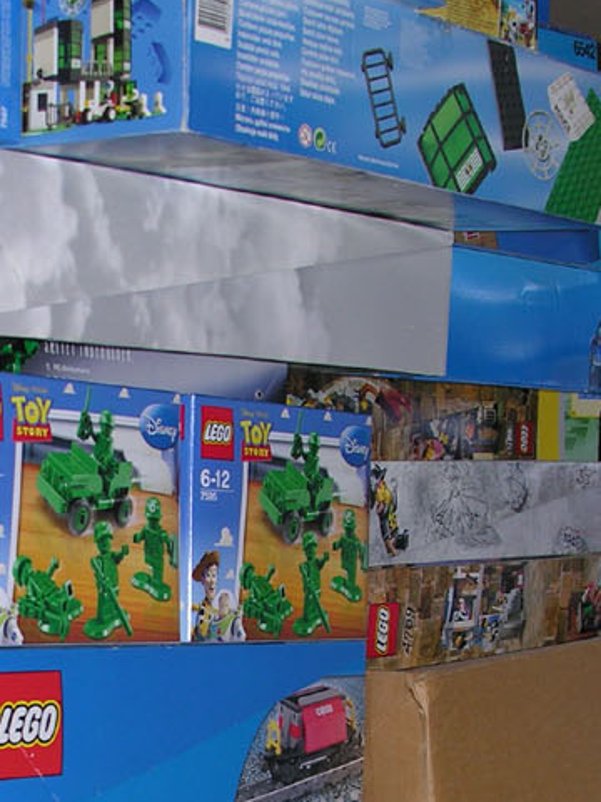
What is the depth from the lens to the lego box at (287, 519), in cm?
140.7
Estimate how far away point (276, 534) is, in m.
1.38
